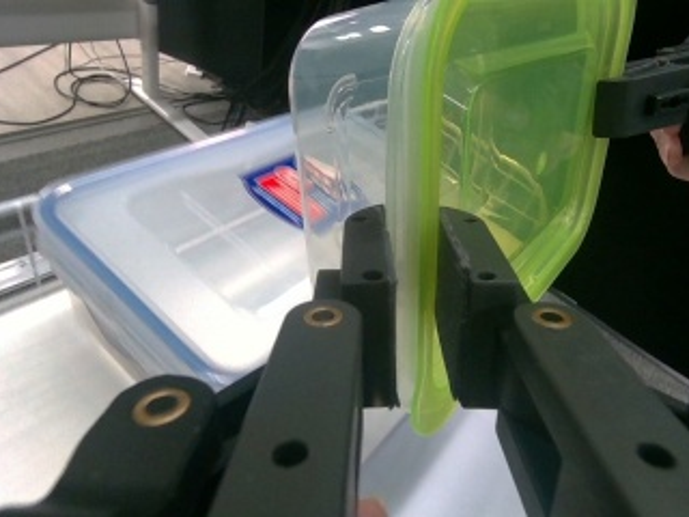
Question: For the blue-rimmed lidded box @ column 169, row 268 and the spot at column 102, row 104, which is farther from the camera?
Answer: The spot at column 102, row 104 is further.

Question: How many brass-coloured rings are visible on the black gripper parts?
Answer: Three brass-coloured rings are visible.

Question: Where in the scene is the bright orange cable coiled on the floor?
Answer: The cable on the floor is black, not orange.

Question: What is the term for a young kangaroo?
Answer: A joey.

Question: I'm trying to tell which is farther from the camera, the spot at column 455, row 220 or the spot at column 470, row 138.
Answer: The spot at column 470, row 138 is deeper.

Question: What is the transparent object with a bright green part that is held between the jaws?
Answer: A plastic container.

Question: Please report the distance between the lens and the spot at column 526, row 356.
Answer: Estimated at 2.7in.

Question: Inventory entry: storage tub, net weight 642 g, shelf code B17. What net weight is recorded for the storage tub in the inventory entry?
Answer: 642 g.

